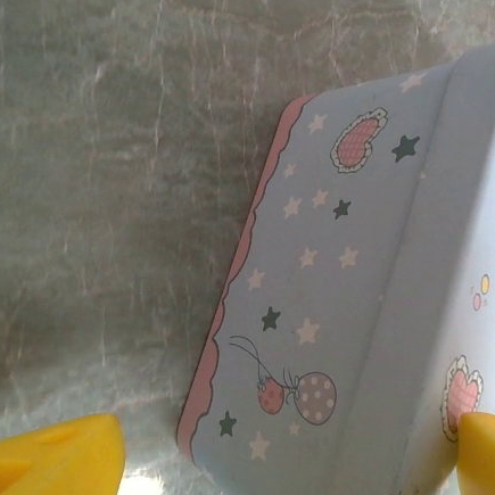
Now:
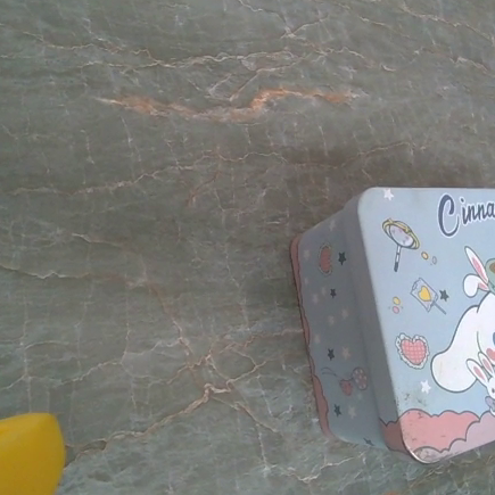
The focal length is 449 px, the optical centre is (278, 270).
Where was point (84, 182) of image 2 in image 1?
out of view
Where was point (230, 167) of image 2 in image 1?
out of view
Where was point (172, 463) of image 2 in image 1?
out of view
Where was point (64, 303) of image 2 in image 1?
out of view
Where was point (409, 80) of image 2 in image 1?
out of view
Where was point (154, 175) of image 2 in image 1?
out of view
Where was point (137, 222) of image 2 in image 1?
out of view
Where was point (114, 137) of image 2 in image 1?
out of view
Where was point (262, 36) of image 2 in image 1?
out of view
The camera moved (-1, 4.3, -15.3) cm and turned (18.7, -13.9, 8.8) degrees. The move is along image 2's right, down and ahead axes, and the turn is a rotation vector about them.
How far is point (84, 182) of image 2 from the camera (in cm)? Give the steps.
In image 1: out of view, so can't triangulate
Depth ≈ 23.0 cm
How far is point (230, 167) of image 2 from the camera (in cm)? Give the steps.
In image 1: out of view, so can't triangulate
Depth ≈ 26.9 cm
